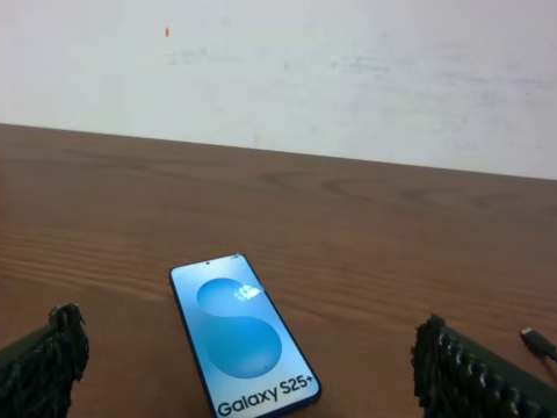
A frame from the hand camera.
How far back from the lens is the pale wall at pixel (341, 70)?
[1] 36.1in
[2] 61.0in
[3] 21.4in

3

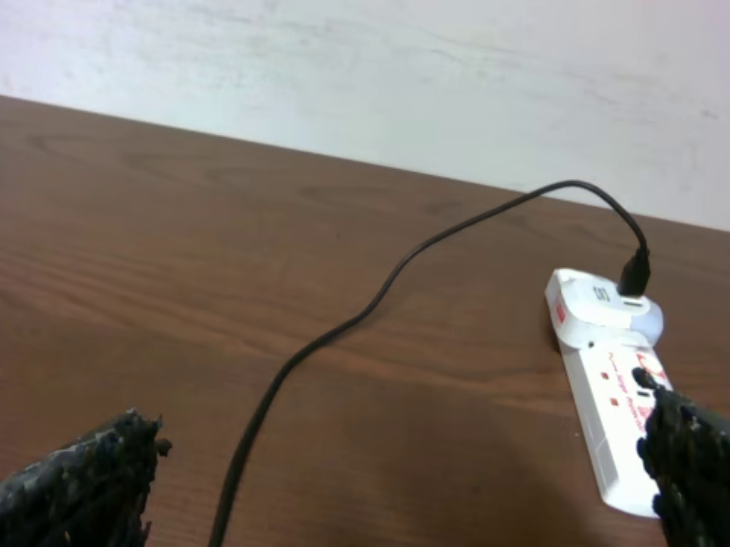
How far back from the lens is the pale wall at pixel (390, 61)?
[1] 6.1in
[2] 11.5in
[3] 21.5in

3

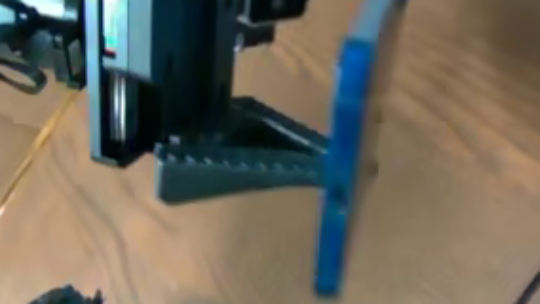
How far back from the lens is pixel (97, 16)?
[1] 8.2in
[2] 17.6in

1

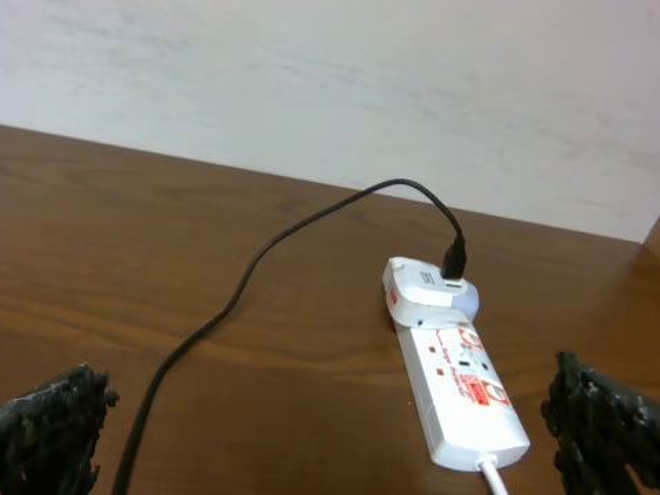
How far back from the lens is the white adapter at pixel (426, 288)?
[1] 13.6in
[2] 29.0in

1

